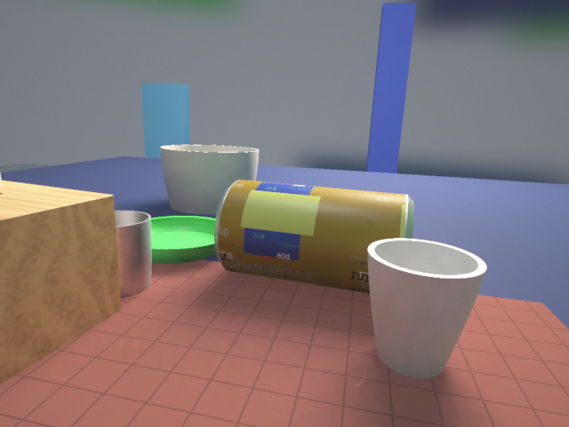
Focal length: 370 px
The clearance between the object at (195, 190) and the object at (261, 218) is 0.131 m.
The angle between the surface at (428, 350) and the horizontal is 78°.
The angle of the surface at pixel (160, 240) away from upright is 90°.
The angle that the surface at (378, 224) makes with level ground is 54°.
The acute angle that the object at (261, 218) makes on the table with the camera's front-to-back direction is 75°.
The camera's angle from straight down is 76°.
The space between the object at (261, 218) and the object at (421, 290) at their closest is 0.015 m.
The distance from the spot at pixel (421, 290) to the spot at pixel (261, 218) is 0.111 m.
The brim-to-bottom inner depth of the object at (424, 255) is 0.046 m.
